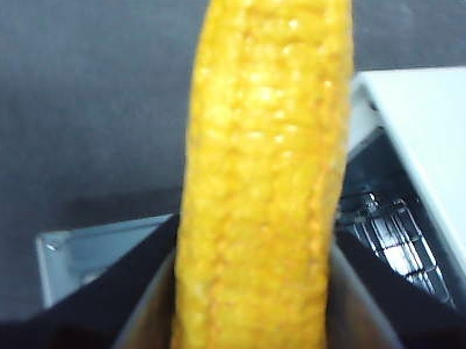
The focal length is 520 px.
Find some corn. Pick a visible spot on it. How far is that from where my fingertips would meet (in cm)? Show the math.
Where the fingertips would meet: pixel (251, 226), depth: about 13.4 cm
Corn: pixel (266, 186), depth: about 9.4 cm
Ahead = object depth - fingertip depth = 9.4 - 13.4 = -4.0 cm
Right of the fingertips: about 0.3 cm
Down from the fingertips: about -1.5 cm
Distance = sqrt(ahead^2 + right^2 + down^2) = sqrt((-4.0)^2 + 0.3^2 + (-1.5)^2) = 4.3 cm
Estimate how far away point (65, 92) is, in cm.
44.3
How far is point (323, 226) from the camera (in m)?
0.098
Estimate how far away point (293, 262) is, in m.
0.095
